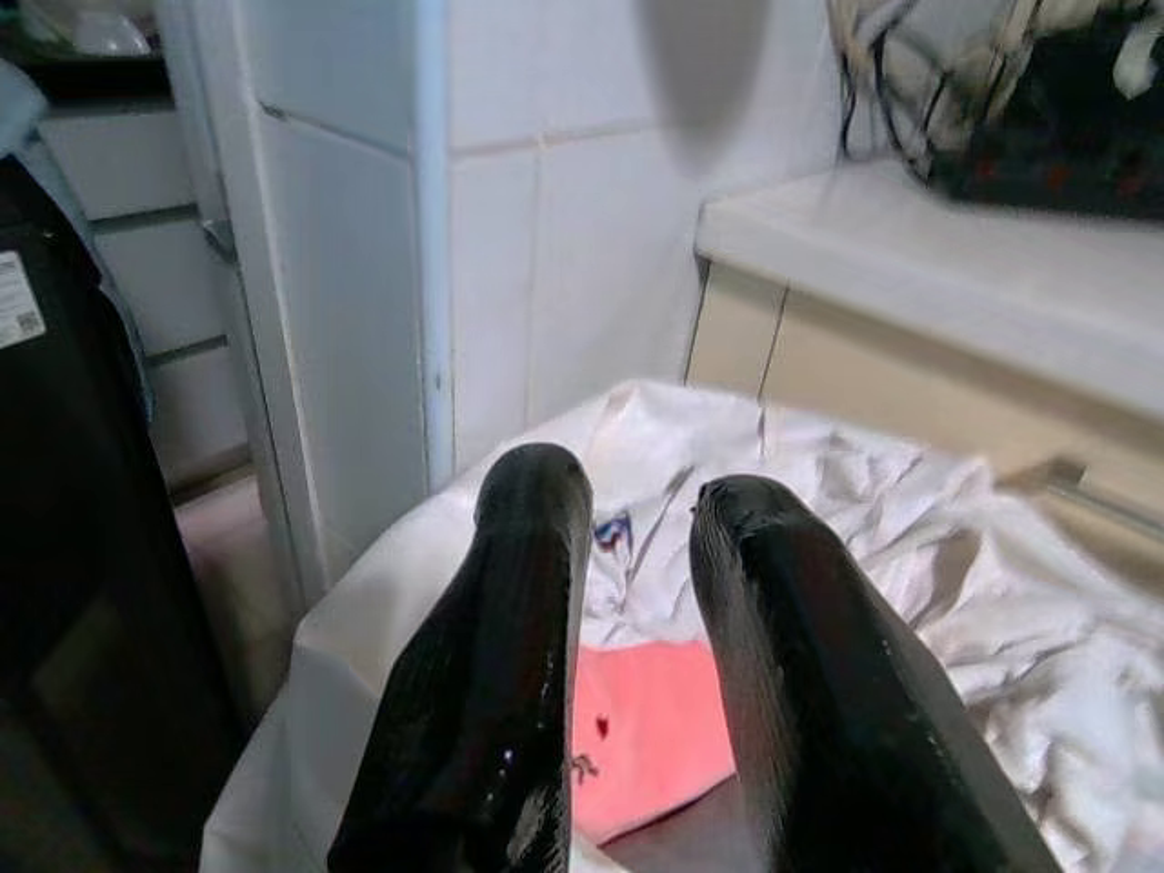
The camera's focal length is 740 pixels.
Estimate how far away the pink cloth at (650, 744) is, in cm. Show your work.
True size ≈ 8.0 cm
Edges: (641, 645), (657, 818)
Size in pixels = √((657 − 641)² + (818 − 645)²) = 174 px
Distance = focal length × true size ÷ size in pixels = 740 × 8.0 ÷ 174 = 34.0 cm
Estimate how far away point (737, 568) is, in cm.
8.2
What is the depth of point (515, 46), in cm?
30.3
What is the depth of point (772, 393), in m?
0.506
